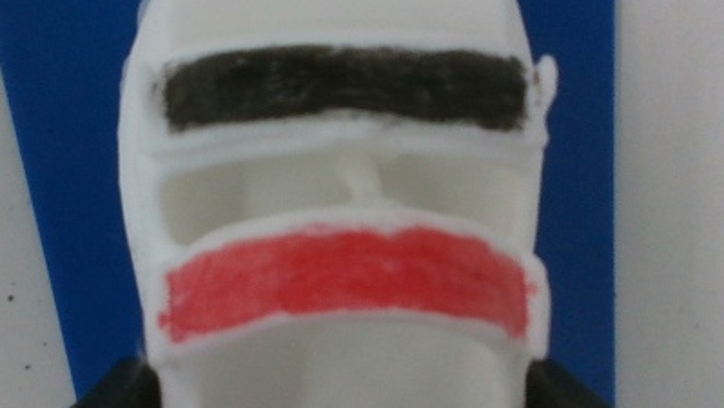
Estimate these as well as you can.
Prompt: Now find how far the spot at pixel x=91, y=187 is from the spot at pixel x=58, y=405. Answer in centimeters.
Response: Close to 4.7 cm.

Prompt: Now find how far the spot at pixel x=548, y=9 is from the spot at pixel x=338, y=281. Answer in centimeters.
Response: Close to 8.5 cm.

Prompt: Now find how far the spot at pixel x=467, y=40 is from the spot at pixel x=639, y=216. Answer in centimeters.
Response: Close to 8.7 cm.

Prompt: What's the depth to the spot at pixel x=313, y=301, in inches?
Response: Close to 3.4 in.

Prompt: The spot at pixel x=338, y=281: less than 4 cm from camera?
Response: No

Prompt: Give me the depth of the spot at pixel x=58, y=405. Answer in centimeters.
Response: The spot at pixel x=58, y=405 sits about 16.4 cm away.

